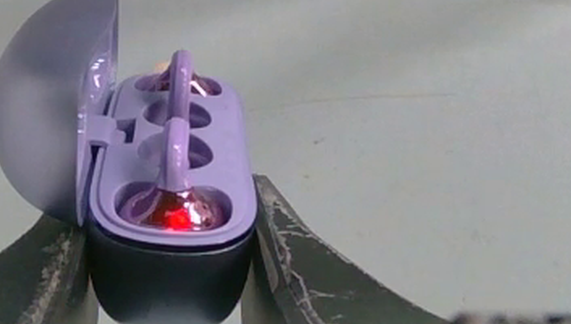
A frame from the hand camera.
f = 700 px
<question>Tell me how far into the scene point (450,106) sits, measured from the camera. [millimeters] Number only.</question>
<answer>461</answer>
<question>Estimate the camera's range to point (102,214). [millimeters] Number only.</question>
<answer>101</answer>
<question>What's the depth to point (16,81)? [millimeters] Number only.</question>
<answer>103</answer>
